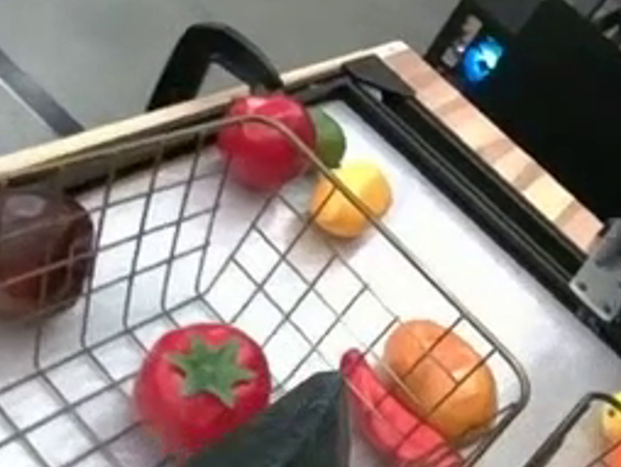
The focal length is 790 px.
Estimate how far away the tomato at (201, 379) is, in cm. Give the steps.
Actual size ≈ 6.9 cm
Opposite edges: (141, 418), (259, 343)
Size in pixels = √((259 − 141)² + (418 − 343)²) = 140 px
Distance = focal length × actual size ÷ size in pixels = 790 × 6.9 ÷ 140 = 38.9 cm
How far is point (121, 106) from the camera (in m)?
1.90
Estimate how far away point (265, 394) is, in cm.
41.7
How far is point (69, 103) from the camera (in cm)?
180.0
